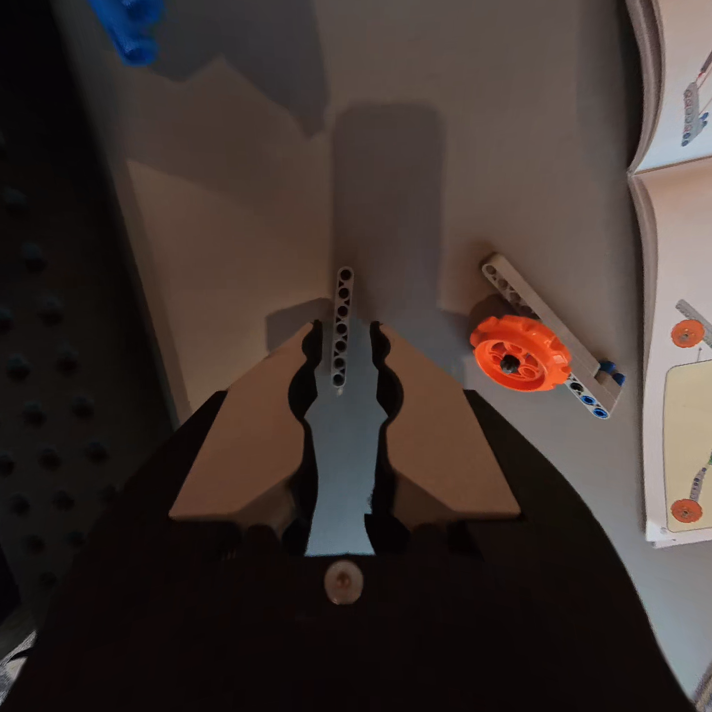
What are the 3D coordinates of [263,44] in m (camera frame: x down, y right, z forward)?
(-0.131, -0.039, 0.137)

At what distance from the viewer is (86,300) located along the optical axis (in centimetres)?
13.8

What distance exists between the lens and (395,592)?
49 mm

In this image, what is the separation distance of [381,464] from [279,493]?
23mm

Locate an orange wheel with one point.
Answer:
(520,353)

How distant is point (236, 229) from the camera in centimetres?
15.1

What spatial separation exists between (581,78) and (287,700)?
0.693 ft

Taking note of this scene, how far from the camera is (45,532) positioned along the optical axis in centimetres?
15.9

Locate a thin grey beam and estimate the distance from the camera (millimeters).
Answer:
(340, 327), 159 millimeters

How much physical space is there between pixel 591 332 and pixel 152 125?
0.221 m

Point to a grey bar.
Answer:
(552, 325)

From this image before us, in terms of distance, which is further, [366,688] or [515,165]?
[515,165]

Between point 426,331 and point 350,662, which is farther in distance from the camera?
point 426,331

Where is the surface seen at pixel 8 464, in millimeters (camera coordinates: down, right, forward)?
(51, -163, 152)

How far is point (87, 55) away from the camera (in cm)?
13.8

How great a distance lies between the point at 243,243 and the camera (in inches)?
6.00

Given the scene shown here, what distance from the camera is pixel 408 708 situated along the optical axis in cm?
4.0

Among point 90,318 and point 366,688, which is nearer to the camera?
point 366,688

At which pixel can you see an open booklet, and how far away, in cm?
[697, 257], 13.9 cm

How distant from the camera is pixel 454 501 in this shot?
6.6 centimetres

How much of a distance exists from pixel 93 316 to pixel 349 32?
0.161m
